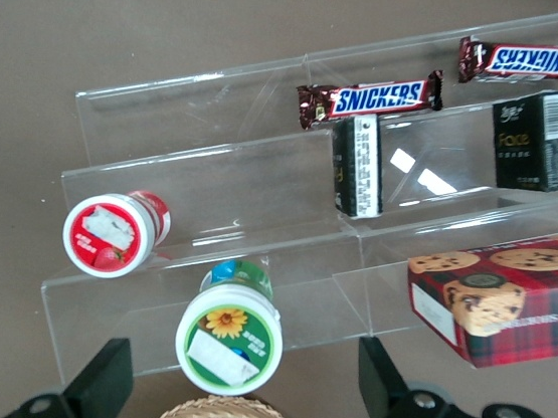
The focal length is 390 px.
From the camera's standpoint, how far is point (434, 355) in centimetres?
45.2

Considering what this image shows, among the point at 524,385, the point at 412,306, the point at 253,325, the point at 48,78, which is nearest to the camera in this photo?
the point at 253,325

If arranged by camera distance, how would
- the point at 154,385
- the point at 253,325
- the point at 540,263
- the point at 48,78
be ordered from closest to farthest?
the point at 253,325 < the point at 540,263 < the point at 48,78 < the point at 154,385

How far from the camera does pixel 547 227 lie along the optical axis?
29.1cm

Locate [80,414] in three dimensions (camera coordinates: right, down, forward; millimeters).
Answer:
(-54, 56, 103)

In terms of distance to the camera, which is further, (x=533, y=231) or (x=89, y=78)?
(x=89, y=78)

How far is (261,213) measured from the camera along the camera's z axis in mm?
423

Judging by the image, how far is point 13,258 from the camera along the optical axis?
41.1 centimetres

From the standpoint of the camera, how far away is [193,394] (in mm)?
438

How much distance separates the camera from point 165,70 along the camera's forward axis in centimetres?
40.4

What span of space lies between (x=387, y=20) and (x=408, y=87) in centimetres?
9.5

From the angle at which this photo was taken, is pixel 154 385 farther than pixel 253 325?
Yes

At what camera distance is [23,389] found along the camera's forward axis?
0.425 meters

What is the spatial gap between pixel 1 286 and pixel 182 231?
0.208 metres

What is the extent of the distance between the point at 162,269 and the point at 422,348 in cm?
32.5

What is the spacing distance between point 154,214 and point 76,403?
19.4 cm

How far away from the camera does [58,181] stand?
0.407 meters

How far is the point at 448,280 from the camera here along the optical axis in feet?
0.759

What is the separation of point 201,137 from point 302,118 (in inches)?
4.32

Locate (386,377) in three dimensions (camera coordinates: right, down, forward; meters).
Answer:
(0.030, 0.047, 0.109)

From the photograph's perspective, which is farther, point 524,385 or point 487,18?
point 524,385

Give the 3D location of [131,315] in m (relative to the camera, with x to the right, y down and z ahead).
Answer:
(-0.110, 0.079, 0.286)

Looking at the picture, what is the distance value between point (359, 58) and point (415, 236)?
0.735 feet
